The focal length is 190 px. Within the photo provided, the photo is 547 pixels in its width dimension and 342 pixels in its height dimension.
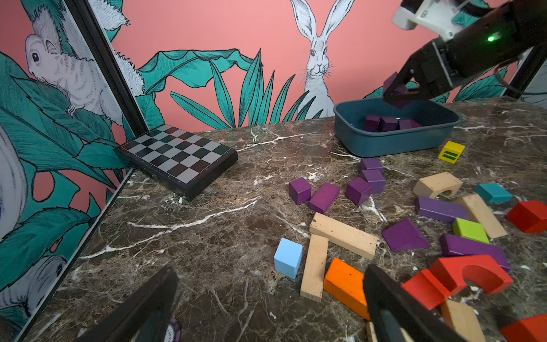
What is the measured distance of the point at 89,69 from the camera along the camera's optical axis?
43.2cm

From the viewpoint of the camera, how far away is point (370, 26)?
20.04 inches

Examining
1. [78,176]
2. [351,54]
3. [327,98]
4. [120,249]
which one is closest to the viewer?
[120,249]

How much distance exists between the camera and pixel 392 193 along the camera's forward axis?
343 millimetres

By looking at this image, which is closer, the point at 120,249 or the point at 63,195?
the point at 120,249

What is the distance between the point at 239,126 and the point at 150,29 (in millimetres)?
310

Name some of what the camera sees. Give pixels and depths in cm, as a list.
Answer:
- yellow cube (450, 152): 38.6 cm
- storage bin (393, 141): 39.2 cm

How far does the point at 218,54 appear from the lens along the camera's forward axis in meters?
0.505

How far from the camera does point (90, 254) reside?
0.948 feet

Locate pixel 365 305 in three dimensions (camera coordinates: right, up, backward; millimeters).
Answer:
(99, -134, -197)

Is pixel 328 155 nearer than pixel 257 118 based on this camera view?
Yes

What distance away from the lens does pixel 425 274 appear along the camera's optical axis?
0.701ft

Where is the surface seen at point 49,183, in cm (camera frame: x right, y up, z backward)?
(-36.3, -2.7, -31.5)

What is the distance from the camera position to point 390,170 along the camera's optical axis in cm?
38.9

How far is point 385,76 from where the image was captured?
584 millimetres

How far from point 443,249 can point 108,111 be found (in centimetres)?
70.8

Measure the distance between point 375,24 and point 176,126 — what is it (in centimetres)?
62.2

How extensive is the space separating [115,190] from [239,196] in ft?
1.087
